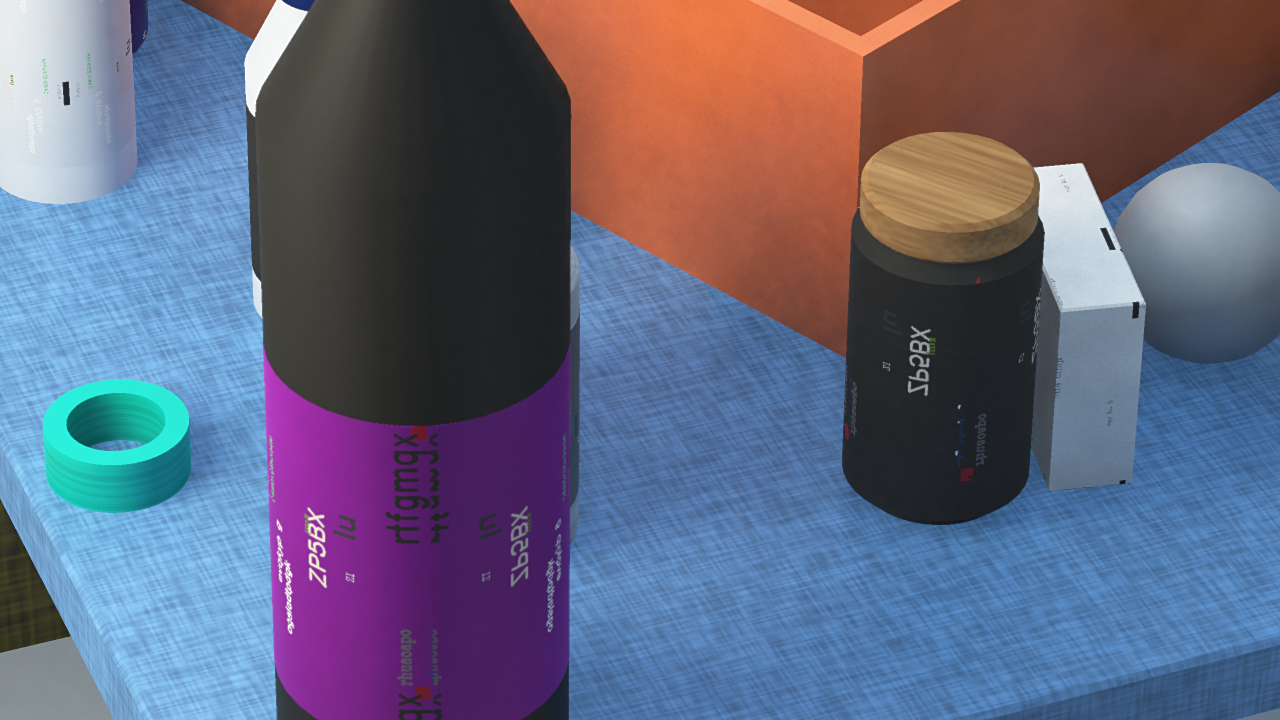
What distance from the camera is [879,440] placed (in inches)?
67.84

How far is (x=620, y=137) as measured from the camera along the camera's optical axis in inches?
72.83

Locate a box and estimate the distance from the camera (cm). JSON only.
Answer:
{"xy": [1084, 340], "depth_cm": 172.2}

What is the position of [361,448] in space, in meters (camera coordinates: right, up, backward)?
(-0.078, -0.025, -1.526)

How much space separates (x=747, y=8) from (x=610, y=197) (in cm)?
11.9

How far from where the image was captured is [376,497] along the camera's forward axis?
1.534m

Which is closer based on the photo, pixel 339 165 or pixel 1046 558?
pixel 339 165

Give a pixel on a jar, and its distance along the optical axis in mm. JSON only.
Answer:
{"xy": [942, 328], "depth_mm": 1689}

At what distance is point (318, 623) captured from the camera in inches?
61.91

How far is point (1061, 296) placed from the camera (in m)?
1.720

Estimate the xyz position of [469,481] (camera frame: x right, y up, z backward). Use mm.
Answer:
(-48, -34, -1534)

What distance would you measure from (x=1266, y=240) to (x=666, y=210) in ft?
0.687

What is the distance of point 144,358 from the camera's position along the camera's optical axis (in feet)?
5.942

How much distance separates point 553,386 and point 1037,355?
261mm

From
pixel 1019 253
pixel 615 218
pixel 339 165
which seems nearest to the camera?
pixel 339 165

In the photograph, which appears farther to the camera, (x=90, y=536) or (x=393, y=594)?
(x=90, y=536)

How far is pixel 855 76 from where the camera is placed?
68.96 inches

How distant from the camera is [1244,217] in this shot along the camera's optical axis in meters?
1.776

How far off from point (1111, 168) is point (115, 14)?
0.349 metres
